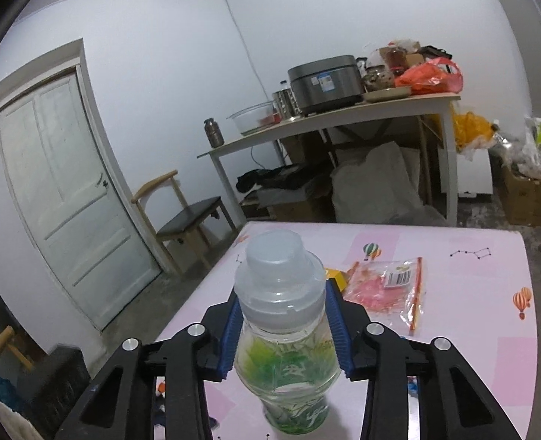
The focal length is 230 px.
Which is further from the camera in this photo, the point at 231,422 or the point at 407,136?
the point at 407,136

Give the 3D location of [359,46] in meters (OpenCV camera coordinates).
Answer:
(0.675, -1.405, 1.358)

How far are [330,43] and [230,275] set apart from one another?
1976mm

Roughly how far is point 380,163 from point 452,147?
65.3 cm

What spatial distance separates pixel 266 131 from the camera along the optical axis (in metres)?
0.87

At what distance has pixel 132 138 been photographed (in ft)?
4.22

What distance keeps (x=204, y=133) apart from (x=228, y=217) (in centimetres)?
74.1

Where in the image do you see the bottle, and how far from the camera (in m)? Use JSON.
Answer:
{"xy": [285, 343], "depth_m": 0.086}

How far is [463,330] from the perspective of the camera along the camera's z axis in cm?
18.4

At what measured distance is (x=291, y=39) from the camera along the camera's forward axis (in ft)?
5.39

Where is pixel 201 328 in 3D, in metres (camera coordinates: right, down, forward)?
(-0.024, 0.037, 0.071)

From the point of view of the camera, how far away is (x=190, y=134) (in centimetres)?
160.9

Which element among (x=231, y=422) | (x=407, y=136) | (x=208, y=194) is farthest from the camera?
(x=208, y=194)

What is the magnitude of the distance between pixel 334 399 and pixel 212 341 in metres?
0.22

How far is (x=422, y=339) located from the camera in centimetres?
20.9

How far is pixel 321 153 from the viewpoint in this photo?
178.8cm

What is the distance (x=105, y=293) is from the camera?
138.2cm

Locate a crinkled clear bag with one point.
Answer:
(390, 294)

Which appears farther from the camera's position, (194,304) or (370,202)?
(370,202)
